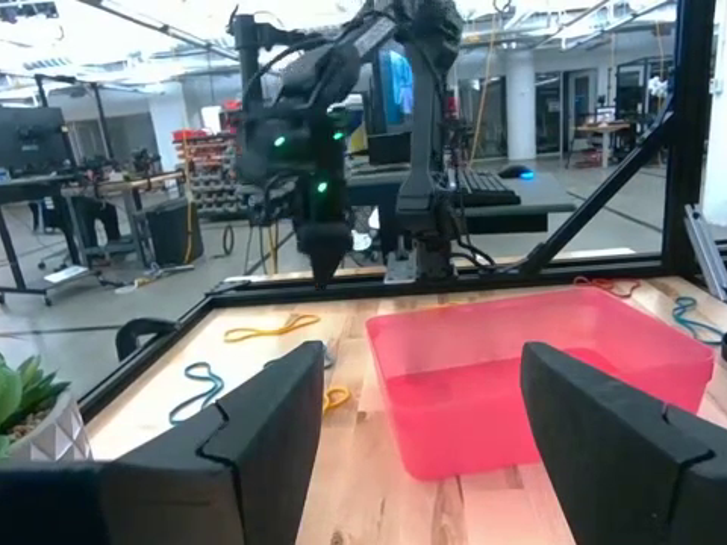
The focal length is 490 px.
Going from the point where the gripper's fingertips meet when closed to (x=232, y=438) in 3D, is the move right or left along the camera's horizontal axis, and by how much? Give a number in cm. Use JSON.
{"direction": "left", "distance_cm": 3.1}

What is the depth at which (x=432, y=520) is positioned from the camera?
1.043 ft

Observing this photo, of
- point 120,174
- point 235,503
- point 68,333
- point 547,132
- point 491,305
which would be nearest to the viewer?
point 235,503

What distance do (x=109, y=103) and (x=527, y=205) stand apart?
3562 millimetres

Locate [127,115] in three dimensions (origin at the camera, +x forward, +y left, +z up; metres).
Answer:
(3.517, 1.665, 1.110)

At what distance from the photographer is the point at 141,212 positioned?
2.659 m

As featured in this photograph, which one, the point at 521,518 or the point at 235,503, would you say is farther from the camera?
the point at 521,518

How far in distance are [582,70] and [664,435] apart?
377.4 cm

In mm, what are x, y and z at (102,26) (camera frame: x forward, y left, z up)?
(3284, 1725, 1627)

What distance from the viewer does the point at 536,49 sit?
125.70 inches

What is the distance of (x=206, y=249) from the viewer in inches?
117.83

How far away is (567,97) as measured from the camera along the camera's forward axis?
130.23 inches

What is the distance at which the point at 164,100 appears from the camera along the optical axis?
3.533 meters

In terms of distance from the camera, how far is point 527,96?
325.9 centimetres

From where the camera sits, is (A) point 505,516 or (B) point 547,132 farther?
(B) point 547,132

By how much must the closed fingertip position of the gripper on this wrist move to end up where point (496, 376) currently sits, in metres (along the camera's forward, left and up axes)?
(0.364, -0.116, -0.081)

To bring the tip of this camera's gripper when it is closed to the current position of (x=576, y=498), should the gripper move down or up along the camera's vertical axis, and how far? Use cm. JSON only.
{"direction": "down", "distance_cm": 1.8}

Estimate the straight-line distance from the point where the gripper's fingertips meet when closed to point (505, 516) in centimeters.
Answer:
25.7

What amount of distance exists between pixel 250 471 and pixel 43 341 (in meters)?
2.684

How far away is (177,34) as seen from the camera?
3.341 m

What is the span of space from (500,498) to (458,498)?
28 mm

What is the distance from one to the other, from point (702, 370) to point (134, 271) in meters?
3.039

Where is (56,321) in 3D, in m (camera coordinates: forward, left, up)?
(2.475, 1.527, -0.246)

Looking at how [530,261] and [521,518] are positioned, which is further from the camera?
[530,261]

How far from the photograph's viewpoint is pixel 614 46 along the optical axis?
3247 millimetres

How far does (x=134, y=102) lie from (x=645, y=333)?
3.820 m

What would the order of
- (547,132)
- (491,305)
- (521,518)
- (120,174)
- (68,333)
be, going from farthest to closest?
(547,132) → (120,174) → (68,333) → (491,305) → (521,518)
